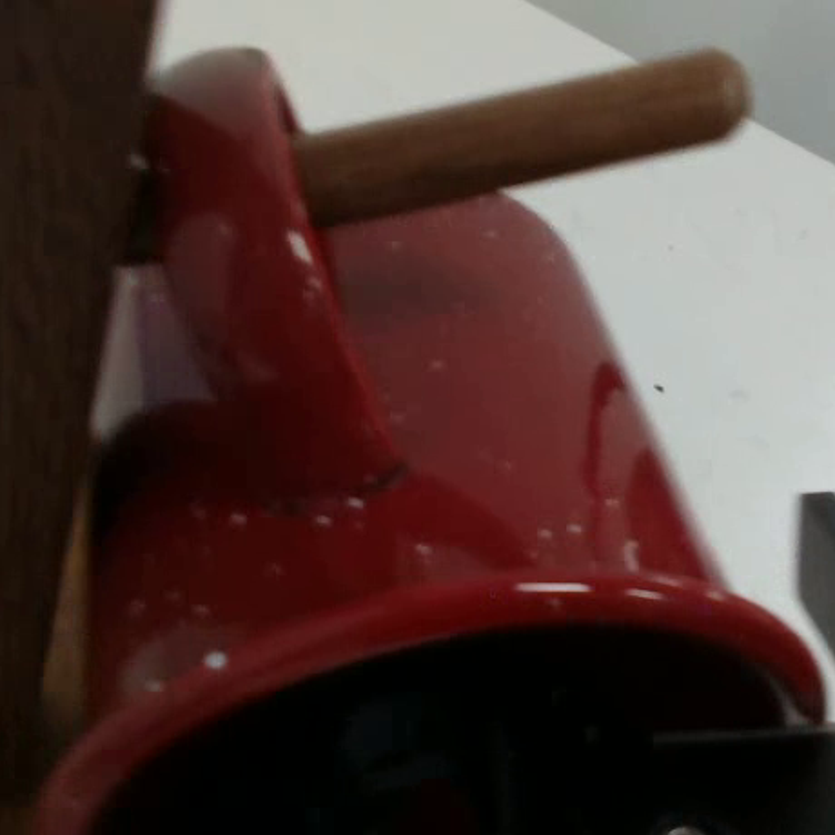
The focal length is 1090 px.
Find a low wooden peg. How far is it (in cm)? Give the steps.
Pixel: (516, 140)
Edge pixels: (301, 183), (751, 91)
Size in pixels = √((751 - 301)² + (183 - 91)²) = 459 px
Actual size ≈ 4.6 cm
Distance = focal length × actual size / size in pixels = 1090 × 4.6 / 459 = 10.9 cm
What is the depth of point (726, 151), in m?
0.475
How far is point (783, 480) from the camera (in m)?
0.346
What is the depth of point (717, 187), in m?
0.453
